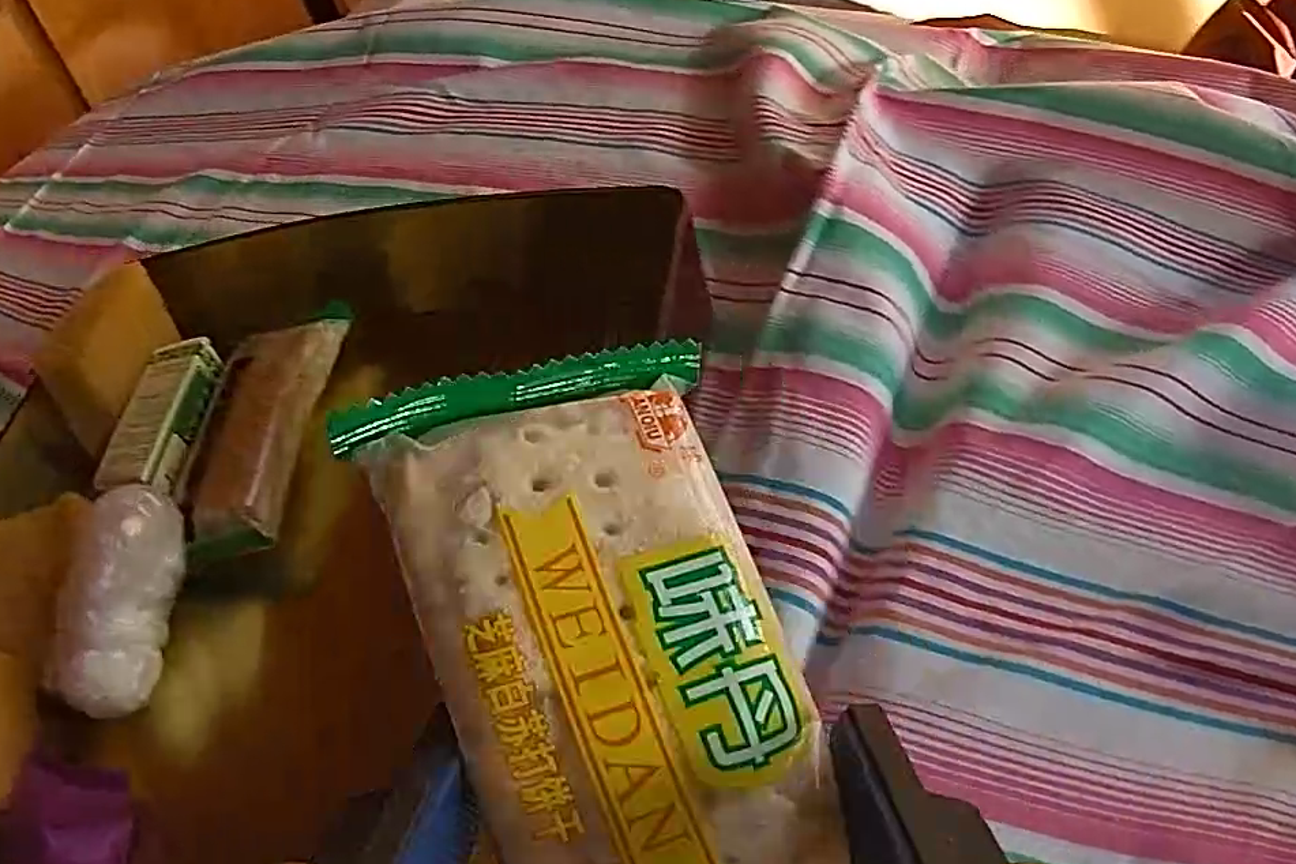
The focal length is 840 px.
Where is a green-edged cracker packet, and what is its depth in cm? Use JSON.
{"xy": [633, 712], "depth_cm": 10.5}
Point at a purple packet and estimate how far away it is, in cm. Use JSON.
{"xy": [64, 841], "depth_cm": 18.1}
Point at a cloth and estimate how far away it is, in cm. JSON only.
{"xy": [1101, 386], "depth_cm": 23.2}
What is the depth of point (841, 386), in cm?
24.5
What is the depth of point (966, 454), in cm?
22.9
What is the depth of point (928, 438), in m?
0.241
